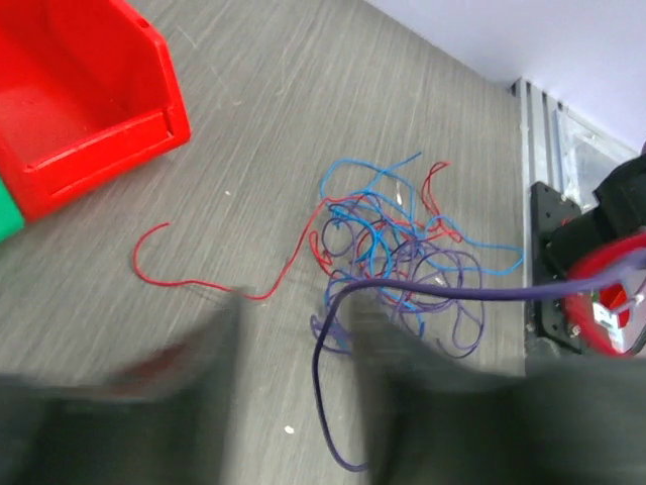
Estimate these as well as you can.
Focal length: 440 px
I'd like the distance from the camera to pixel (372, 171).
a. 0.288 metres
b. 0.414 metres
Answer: b. 0.414 metres
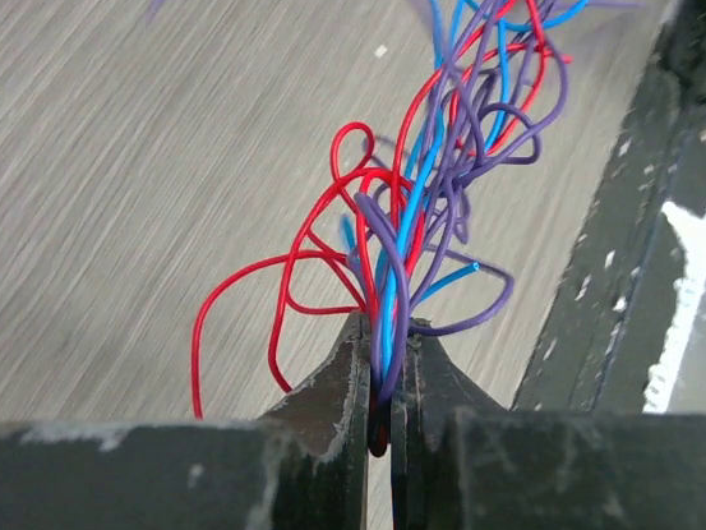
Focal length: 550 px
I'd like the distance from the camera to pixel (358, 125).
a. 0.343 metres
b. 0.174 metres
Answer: a. 0.343 metres
